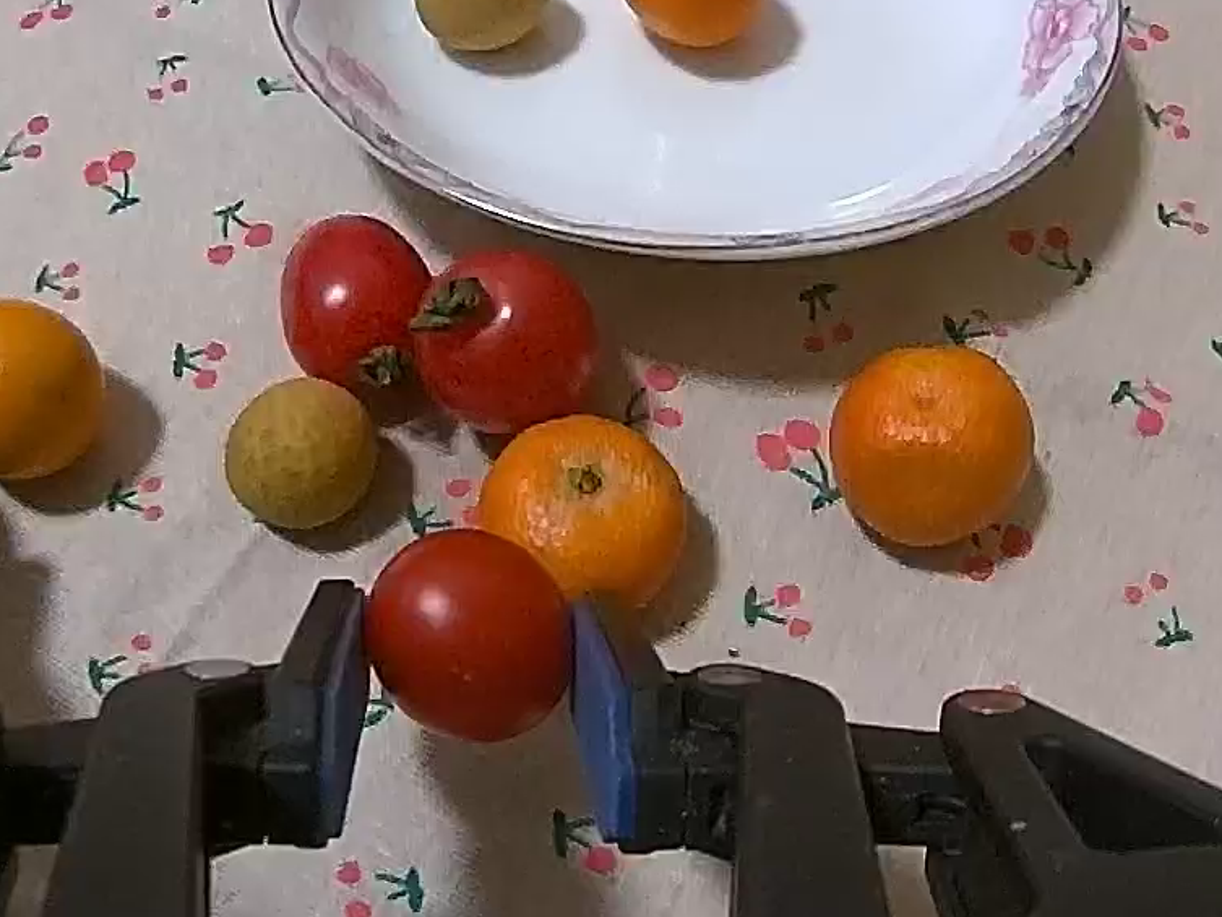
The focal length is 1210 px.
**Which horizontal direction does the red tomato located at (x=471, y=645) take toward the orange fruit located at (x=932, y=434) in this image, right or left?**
right

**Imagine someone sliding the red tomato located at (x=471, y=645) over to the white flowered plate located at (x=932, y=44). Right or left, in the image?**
right

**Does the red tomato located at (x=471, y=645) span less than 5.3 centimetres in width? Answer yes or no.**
yes

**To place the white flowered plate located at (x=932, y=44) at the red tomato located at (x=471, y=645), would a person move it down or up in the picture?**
down

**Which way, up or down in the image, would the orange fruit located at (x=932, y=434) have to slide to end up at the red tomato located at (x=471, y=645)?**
down

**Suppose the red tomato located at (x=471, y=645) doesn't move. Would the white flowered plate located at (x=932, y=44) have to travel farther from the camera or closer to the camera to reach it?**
closer

